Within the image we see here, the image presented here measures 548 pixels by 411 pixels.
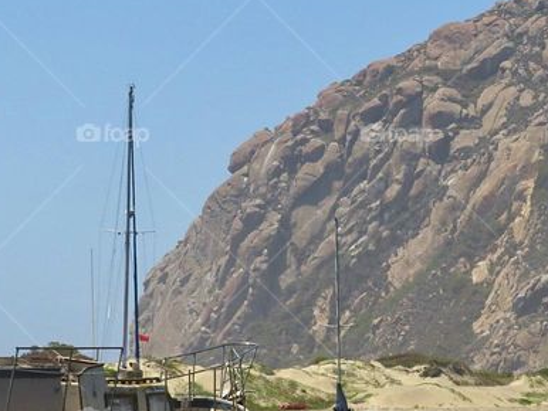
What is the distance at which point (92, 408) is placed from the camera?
49.1 meters

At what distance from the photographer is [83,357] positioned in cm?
4987

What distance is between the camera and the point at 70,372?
160 ft

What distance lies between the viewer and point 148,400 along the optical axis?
52688 mm
